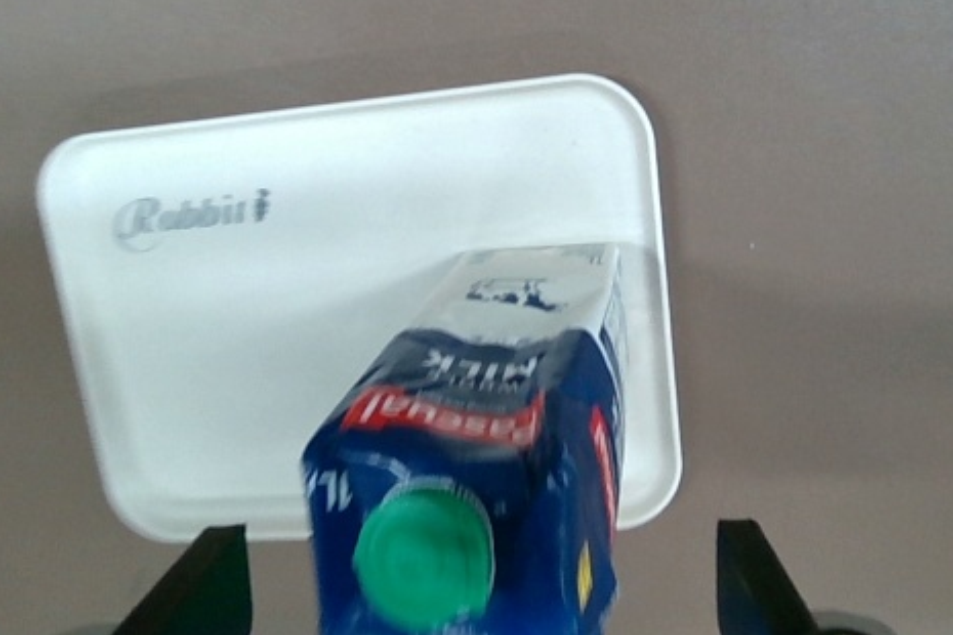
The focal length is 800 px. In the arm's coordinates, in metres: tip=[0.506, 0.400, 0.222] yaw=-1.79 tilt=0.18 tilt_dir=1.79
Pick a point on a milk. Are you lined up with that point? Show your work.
Milk: pixel (470, 521)
Spot straight below the gripper: (505, 480)
Offset right in the picture ≈ -0.007 m
Offset up in the picture ≈ -0.006 m
Picture right, in the arm's axes = (cos(yaw), sin(yaw)) = (cos(-1.79), sin(-1.79)) = (-0.217, -0.976)
Picture up, in the arm's axes = (-sin(yaw), cos(yaw)) = (0.976, -0.217)
Move = offset right × picture right + offset up × picture up = -0.007 × (-0.217, -0.976) + (-0.006) × (0.976, -0.217) = (-0.004, 0.008) m
Target = tip + move = (0.506, 0.400) + (-0.004, 0.008) = (0.502, 0.408) m
Length of the move = √((-0.004)² + 0.008²) = 0.009 m
Lined up (within 0.02 m)? 0.009 < 0.02, so yes
